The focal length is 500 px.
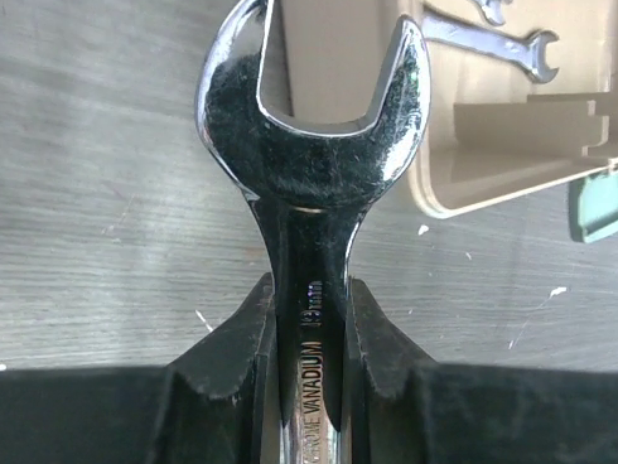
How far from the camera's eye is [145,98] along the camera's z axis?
238 mm

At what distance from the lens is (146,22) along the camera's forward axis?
0.233 meters

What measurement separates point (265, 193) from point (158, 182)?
0.516ft

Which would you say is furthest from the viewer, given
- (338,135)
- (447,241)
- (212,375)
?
(447,241)

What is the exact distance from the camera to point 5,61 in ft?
0.665

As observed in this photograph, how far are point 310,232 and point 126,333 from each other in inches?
6.90

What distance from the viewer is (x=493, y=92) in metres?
0.394

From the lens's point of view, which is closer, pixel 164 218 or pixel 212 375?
pixel 212 375

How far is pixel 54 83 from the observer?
214mm

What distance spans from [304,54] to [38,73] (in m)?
0.125

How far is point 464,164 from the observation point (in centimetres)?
31.5

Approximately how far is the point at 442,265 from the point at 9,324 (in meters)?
0.295

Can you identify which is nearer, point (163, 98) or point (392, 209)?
point (163, 98)

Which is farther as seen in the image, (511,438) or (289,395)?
(289,395)

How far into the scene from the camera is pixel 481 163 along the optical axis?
31.6cm

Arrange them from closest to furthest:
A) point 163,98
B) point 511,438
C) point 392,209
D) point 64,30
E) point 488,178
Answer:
point 511,438 < point 64,30 < point 163,98 < point 488,178 < point 392,209

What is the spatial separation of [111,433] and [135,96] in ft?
0.738

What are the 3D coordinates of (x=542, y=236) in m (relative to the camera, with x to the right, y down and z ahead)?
(0.230, 0.004, 0.482)

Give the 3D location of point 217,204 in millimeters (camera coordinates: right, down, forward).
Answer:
(-49, -15, 269)

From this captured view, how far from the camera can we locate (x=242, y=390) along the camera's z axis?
0.074 meters

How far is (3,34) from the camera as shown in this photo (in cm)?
20.1

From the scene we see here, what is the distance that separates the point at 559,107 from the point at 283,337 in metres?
0.269

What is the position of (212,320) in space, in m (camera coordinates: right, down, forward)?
(-0.054, 0.050, 0.277)
